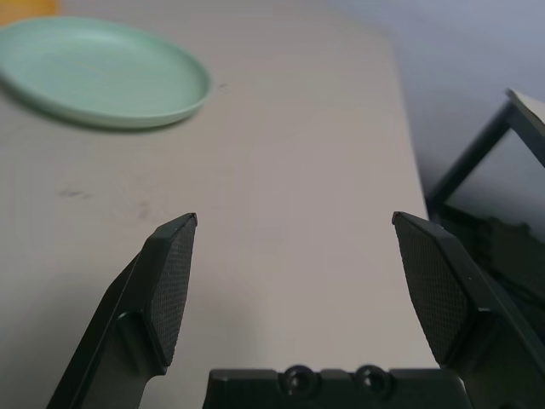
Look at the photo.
please estimate depth for point 59,49
In m, please.
0.34
Which is farther from the spot the photo was taken from, point 235,355 or point 94,146?
point 94,146
Say which is more distant from the camera: point 62,17 or point 53,183.
point 62,17
Find the depth of point 30,239. In m, please.
0.20
